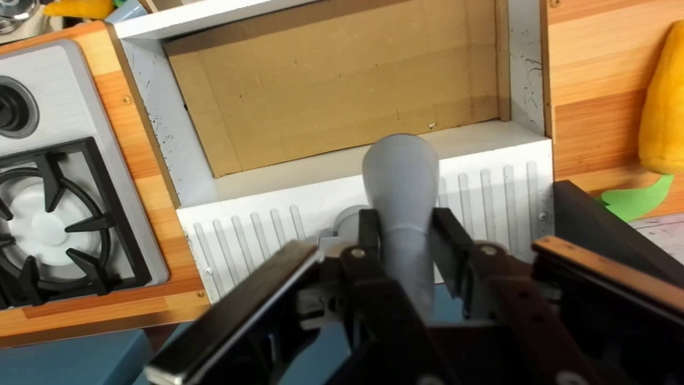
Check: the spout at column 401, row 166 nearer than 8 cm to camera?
no
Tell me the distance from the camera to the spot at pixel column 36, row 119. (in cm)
31.9 cm
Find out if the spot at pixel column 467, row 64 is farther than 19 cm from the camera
yes
